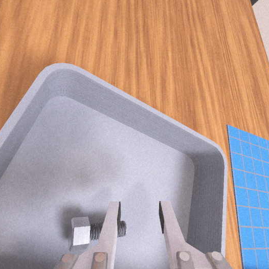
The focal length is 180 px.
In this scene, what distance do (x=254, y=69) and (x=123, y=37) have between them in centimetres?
30.0

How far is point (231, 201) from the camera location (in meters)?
0.22

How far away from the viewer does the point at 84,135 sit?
163 millimetres

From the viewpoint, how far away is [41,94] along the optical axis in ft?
0.42

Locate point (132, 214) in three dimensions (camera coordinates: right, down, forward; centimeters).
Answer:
(-0.2, 7.3, 16.0)

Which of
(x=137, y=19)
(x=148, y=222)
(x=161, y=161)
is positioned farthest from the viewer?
(x=137, y=19)

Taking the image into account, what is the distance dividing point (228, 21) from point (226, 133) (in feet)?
0.92

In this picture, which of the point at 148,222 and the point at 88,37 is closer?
the point at 148,222

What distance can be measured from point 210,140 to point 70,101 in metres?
0.14

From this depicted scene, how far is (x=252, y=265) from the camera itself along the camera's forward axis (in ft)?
0.67

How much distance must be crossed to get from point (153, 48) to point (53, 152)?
19.1 cm

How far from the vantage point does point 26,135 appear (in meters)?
0.14

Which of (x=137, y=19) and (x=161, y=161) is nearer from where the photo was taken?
(x=161, y=161)

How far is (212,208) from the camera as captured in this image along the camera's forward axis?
0.542 feet

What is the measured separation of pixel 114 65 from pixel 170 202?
0.16 meters

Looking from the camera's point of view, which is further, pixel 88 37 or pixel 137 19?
pixel 137 19

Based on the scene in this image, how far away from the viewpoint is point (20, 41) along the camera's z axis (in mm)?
167

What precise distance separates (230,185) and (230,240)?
6.4 cm

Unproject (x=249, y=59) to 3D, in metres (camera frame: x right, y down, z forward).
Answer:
(0.242, -0.157, 0.373)

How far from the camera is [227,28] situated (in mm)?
371

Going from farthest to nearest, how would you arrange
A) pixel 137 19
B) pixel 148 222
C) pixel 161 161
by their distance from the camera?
1. pixel 137 19
2. pixel 161 161
3. pixel 148 222

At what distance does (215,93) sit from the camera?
28.0 cm

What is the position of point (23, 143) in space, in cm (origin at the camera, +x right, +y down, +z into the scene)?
(-8.6, 0.7, 13.9)
